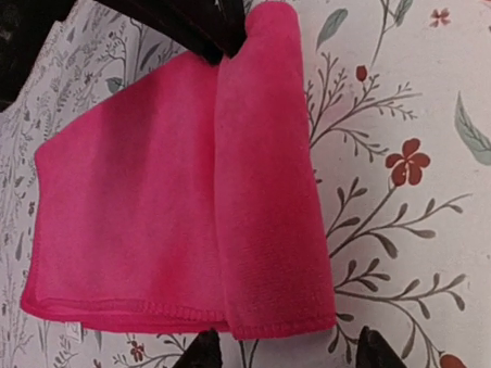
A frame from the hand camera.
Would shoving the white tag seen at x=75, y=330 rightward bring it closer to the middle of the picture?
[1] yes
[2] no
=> 1
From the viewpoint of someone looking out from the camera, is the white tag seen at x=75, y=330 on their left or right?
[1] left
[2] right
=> 1
